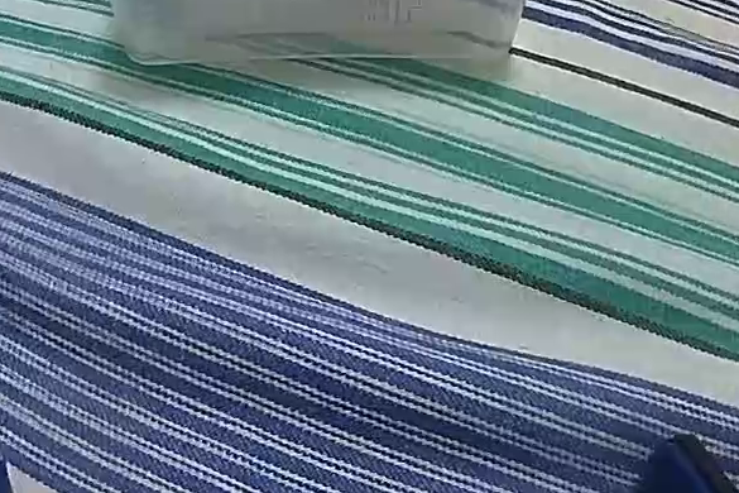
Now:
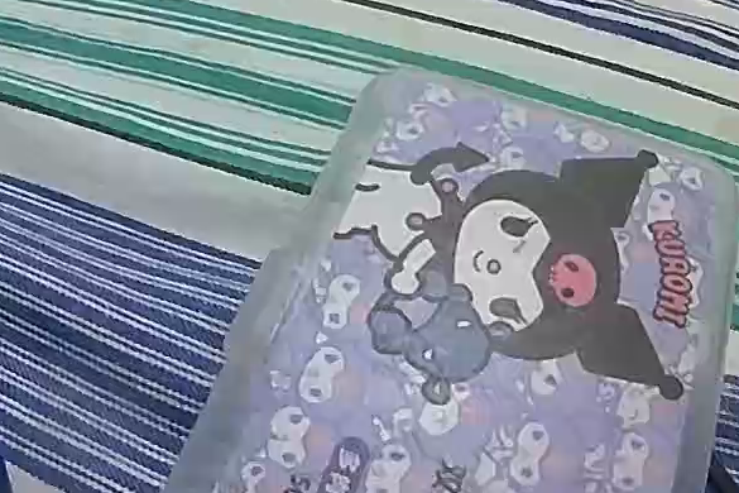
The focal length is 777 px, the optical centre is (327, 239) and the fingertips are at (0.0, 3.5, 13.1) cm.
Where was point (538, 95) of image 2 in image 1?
[597, 128]
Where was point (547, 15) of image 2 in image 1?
[614, 47]
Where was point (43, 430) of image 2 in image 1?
[61, 442]
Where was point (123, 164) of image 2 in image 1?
[183, 187]
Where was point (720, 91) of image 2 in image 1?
out of view
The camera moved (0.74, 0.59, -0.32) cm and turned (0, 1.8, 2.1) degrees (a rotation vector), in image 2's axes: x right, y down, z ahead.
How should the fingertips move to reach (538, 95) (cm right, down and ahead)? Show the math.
Same point in image 1: (597, 128)
Lens distortion: too large to triangulate
Depth by eye ≈ 16.3 cm
Right of the camera ≈ 4.6 cm
Down from the camera ≈ -3.1 cm
From the fingertips = (right, down, depth) - fingertips = (4.6, -3.1, 16.3) - (0.0, 3.5, 13.1) = (4.6, -6.6, 3.2) cm
Between the fingers? no
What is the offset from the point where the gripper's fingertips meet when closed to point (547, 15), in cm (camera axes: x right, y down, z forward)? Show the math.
Same point in image 1: (614, 47)
Lens distortion: too large to triangulate
Depth by eye ≈ 17.9 cm
Right of the camera ≈ 5.4 cm
Down from the camera ≈ -5.5 cm
From the fingertips = (right, down, depth) - fingertips = (5.4, -5.5, 17.9) - (0.0, 3.5, 13.1) = (5.4, -9.0, 4.8) cm
Between the fingers? no
